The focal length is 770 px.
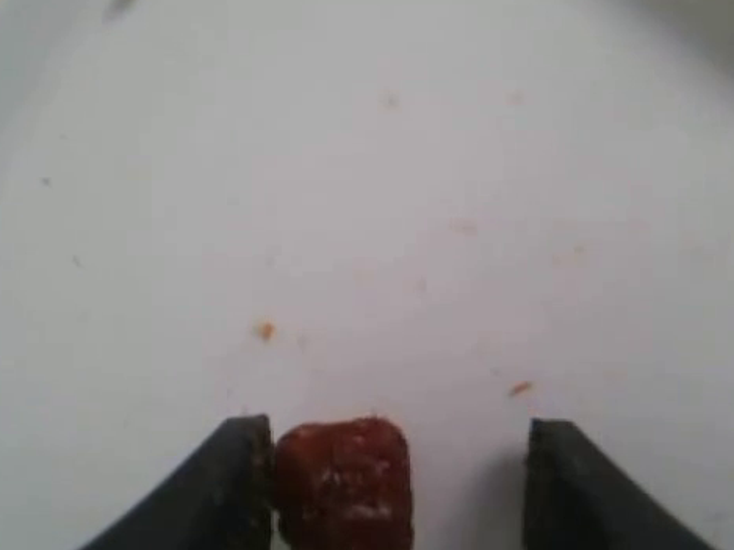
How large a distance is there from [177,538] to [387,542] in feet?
0.139

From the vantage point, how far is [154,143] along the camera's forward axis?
0.146m

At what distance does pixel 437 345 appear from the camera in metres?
0.132

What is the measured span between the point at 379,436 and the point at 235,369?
0.122 feet

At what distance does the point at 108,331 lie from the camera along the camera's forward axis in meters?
0.151

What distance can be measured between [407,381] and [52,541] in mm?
82

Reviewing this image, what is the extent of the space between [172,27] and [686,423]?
0.113 meters

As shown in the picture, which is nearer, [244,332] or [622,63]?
[622,63]

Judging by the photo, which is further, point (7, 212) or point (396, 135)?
point (7, 212)

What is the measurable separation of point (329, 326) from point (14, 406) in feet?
0.228

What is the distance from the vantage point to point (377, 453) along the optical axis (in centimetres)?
11.7

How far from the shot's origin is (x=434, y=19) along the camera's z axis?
5.09 inches

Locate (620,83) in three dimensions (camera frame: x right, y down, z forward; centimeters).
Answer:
(4.0, -3.0, 12.1)

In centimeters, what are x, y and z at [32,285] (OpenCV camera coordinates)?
(-6.6, 0.2, 15.6)

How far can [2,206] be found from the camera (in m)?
0.157

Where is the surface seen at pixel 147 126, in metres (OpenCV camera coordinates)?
(-0.041, -0.028, 0.146)

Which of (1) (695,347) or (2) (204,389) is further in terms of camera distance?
(2) (204,389)

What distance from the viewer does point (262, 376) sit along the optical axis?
14.2cm

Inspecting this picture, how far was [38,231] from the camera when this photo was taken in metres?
0.155

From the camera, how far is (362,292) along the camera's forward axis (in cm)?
13.6

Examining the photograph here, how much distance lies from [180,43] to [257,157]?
2.6 centimetres
